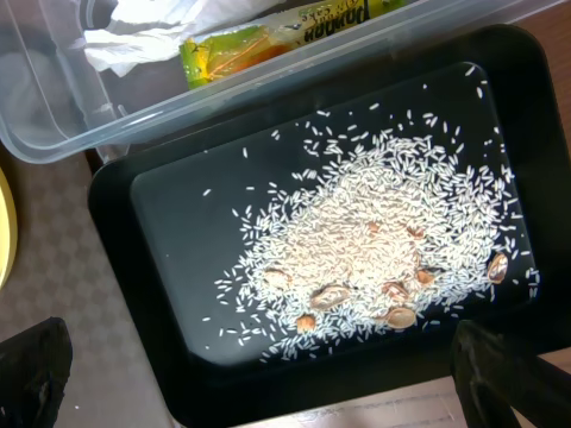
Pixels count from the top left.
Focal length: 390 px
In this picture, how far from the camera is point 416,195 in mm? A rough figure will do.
260

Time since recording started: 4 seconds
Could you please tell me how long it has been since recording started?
It has been 4 seconds since recording started.

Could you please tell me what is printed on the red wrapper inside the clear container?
The wrapper in the clear container is mainly green and yellow rather than red, and its dark lettering is hard to read in full.

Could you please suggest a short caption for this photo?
White grains scattered on a tray

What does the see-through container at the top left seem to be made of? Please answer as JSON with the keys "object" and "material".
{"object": "see-through container", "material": "plastic"}

